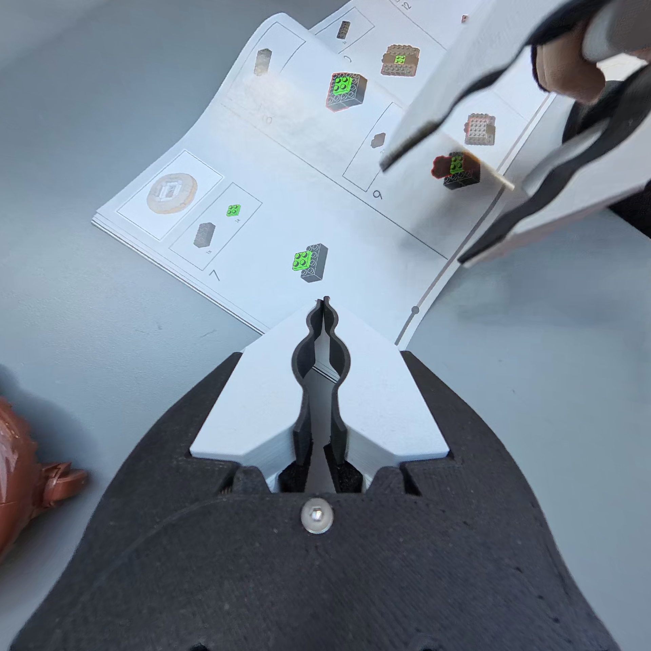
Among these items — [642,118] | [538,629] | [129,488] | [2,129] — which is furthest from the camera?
[2,129]

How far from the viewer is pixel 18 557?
106 millimetres

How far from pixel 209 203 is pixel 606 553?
0.31 meters

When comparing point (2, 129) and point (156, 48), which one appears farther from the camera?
point (156, 48)

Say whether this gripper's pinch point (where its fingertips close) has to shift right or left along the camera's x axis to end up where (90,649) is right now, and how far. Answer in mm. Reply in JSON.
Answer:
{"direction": "left", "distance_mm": 31}

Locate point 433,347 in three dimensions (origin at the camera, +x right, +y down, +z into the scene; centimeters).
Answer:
(6.6, 1.3, 16.7)

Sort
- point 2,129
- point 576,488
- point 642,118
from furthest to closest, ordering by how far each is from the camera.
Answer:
1. point 576,488
2. point 2,129
3. point 642,118

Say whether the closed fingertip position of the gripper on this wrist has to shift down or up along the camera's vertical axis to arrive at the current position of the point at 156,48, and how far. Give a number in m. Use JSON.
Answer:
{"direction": "up", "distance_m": 0.155}

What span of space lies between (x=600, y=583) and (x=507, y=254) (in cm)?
20.4

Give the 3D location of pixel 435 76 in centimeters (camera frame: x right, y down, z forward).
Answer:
(4.1, -9.2, 10.1)

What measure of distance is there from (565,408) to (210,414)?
0.22m

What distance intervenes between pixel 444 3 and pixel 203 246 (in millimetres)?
307

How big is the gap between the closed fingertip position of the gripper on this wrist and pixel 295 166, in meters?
0.09

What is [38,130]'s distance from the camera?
0.465ft

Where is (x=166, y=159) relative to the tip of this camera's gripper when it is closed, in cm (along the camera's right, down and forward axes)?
(-8.9, -7.9, 0.1)

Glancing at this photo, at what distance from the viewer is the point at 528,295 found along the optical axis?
0.628 ft

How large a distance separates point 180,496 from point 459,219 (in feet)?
0.67

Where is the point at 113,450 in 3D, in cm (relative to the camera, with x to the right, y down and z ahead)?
(-9.3, 5.5, 12.0)

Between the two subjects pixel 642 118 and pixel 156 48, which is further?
pixel 156 48

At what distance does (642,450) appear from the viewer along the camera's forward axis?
0.18m

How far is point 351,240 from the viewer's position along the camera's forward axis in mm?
168

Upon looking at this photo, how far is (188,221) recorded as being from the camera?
0.15 metres

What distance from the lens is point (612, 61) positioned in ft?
0.91

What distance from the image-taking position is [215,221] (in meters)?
0.15

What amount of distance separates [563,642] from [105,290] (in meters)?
0.18

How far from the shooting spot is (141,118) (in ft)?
0.51

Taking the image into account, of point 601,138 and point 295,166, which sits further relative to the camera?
point 295,166
